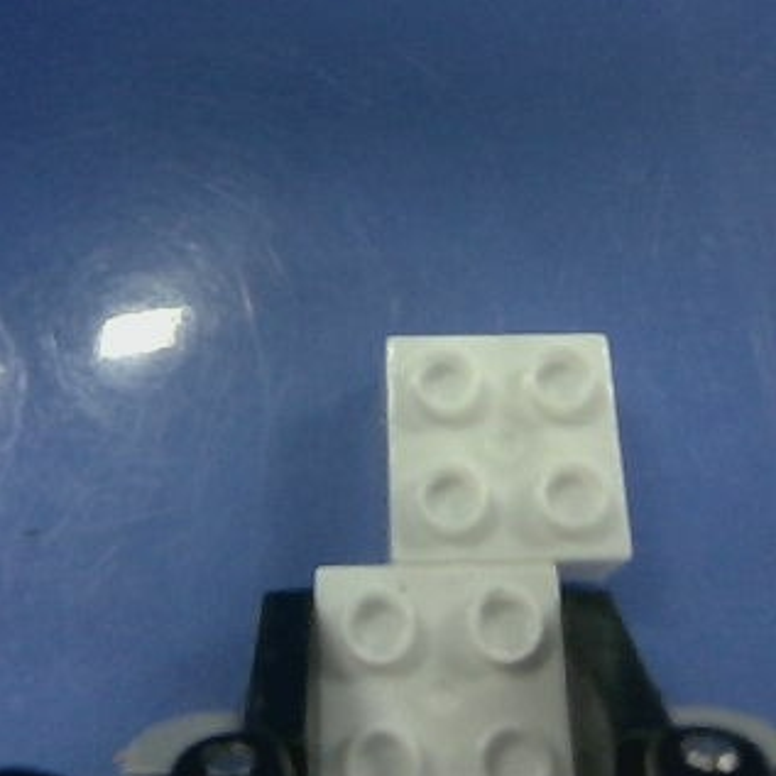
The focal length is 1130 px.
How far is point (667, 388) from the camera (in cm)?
18.2
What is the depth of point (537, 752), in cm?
13.3
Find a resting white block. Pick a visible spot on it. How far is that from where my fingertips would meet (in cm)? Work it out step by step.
Where the fingertips would meet: at (439, 670), depth ≈ 16.0 cm
Resting white block: at (512, 444), depth ≈ 15.7 cm
Ahead = object depth - fingertip depth = 15.7 - 16.0 = -0.3 cm
Right of the fingertips ≈ 1.0 cm
Down from the fingertips ≈ -3.2 cm
Straight-line distance = sqrt(ahead^2 + right^2 + down^2) = sqrt((-0.3)^2 + 1.0^2 + (-3.2)^2) = 3.4 cm
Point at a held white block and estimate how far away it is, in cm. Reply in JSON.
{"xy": [444, 706], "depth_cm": 14.2}
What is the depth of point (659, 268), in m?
0.191
